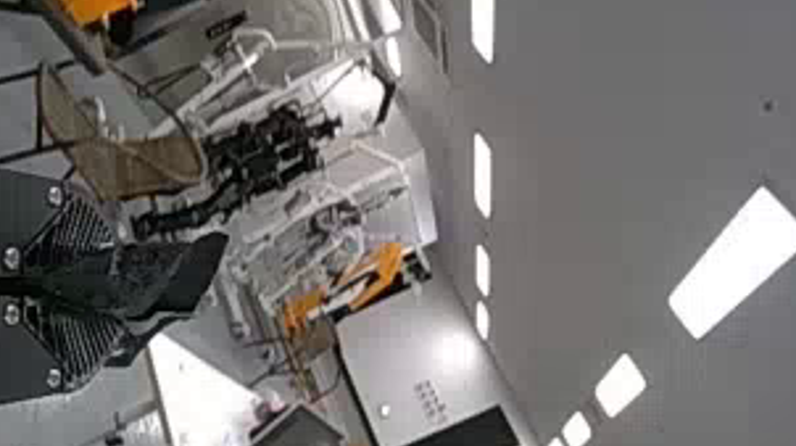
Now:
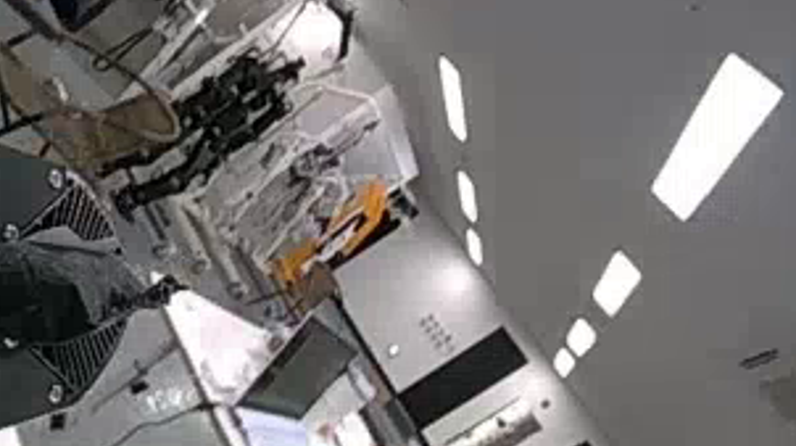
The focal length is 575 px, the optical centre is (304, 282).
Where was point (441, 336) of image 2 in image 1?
[435, 404]
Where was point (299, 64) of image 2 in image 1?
[336, 123]
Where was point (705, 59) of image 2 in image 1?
[736, 186]
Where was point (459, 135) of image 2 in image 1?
[484, 211]
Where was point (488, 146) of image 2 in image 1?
[511, 229]
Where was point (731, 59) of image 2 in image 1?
[762, 192]
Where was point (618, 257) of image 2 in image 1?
[623, 360]
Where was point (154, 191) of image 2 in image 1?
[173, 222]
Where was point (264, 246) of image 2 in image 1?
[273, 289]
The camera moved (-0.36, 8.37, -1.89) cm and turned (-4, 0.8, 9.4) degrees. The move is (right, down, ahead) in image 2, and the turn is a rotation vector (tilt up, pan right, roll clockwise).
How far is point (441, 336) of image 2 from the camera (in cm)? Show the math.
Match in image 1: (435, 404)
Lens distortion: small
Without the rotation = (435, 404) rotated by (4, -0.8, -9.4) degrees = (440, 341)
Shift in y = 341 − 336 = 5 px, too small to triangulate
Estimated depth ≈ 866.3 cm
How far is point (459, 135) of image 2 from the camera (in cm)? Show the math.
Match in image 1: (484, 211)
Lens distortion: small
Without the rotation = (484, 211) rotated by (4, -0.8, -9.4) degrees = (460, 142)
Shift in y = 142 − 135 = 7 px, too small to triangulate
Estimated depth ≈ 612.1 cm
